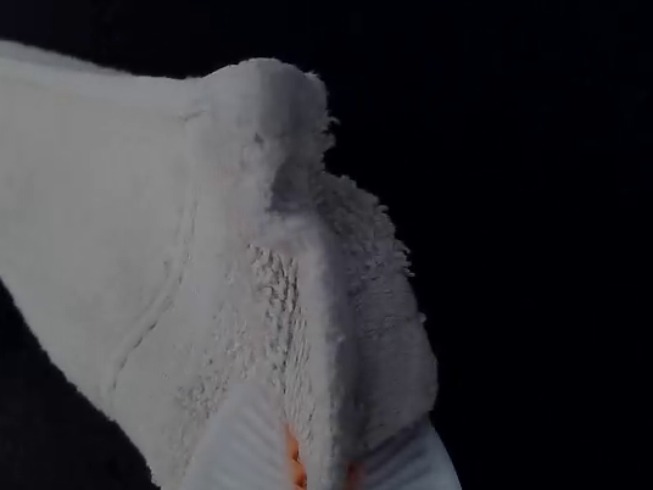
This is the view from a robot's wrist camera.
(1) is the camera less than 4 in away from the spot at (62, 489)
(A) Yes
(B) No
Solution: B
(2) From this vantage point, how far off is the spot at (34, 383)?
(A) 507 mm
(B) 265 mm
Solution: B
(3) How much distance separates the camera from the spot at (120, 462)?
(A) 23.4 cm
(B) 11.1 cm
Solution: A
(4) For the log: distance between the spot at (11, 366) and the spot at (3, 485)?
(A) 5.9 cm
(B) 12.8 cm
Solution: A
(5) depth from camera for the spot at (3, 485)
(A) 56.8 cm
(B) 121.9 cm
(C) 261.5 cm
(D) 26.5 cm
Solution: D
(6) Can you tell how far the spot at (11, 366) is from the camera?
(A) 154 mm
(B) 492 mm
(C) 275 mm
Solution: C
